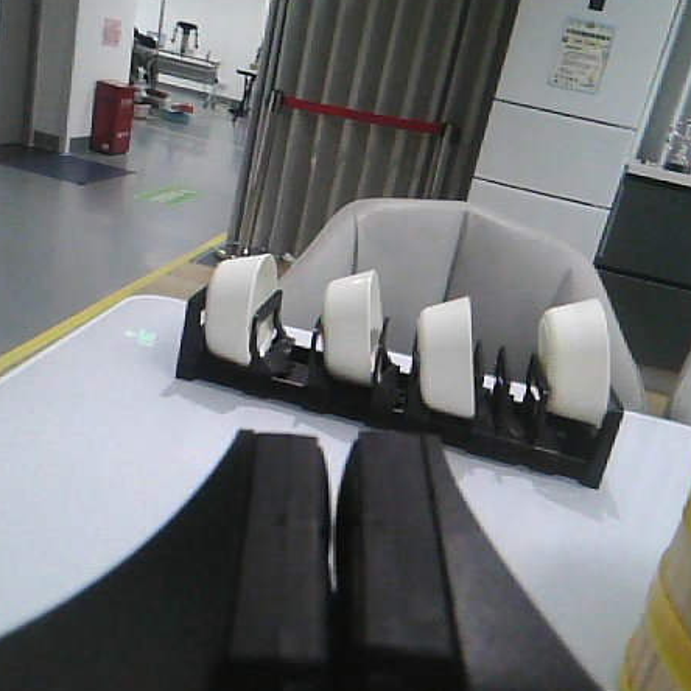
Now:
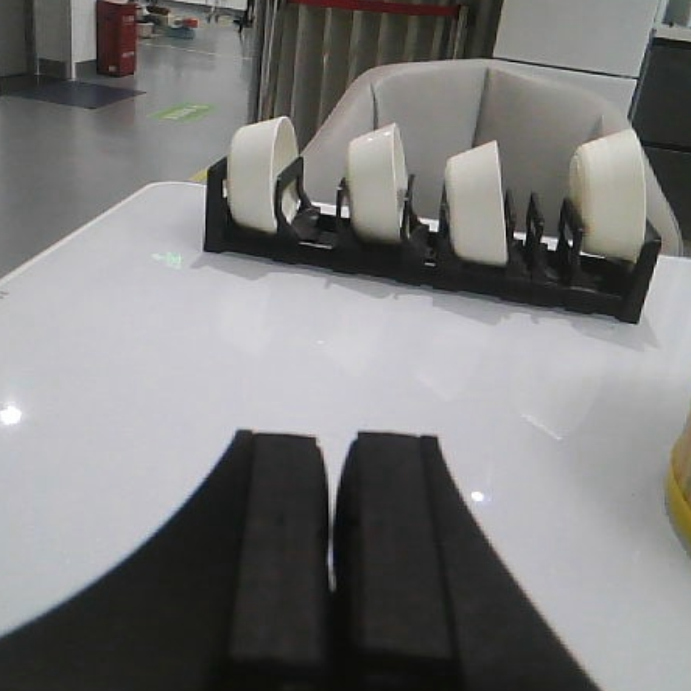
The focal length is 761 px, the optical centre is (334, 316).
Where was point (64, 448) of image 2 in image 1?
[8, 609]
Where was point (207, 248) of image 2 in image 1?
[180, 374]
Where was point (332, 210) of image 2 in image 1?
[306, 343]
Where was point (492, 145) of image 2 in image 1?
[465, 300]
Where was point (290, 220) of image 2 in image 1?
[264, 353]
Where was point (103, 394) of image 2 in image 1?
[56, 544]
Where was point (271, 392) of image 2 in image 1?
hidden
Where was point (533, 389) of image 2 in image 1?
hidden
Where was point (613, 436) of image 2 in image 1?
[569, 621]
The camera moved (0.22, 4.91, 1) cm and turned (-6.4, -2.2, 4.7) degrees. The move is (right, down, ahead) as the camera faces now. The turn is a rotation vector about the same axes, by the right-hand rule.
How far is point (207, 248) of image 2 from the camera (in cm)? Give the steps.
In image 1: (180, 374)
Lens distortion: small
Without the rotation = (180, 374) rotated by (6.4, 2.2, -4.7) degrees = (212, 300)
Parallax in y = 300 − 248 = 52 px
Pixels from centre = 300 − 316 = -16 px
Depth = (focal length × move down − pixels from centre × move ahead) ÷ parallax = (761 × 4.91 − (-16) × 1) ÷ 52 = (3736.51 − (-16)) ÷ 52 = 3752.51 ÷ 52 = 72.2 cm
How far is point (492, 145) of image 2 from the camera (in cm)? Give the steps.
In image 1: (465, 300)
Lens distortion: small
Without the rotation = (465, 300) rotated by (6.4, 2.2, -4.7) degrees = (491, 202)
Parallax in y = 202 − 145 = 57 px
Pixels from centre = 202 − 316 = -114 px
Depth = (focal length × move down − pixels from centre × move ahead) ÷ parallax = (761 × 4.91 − (-114) × 1) ÷ 57 = (3736.51 − (-114)) ÷ 57 = 3850.51 ÷ 57 = 67.6 cm
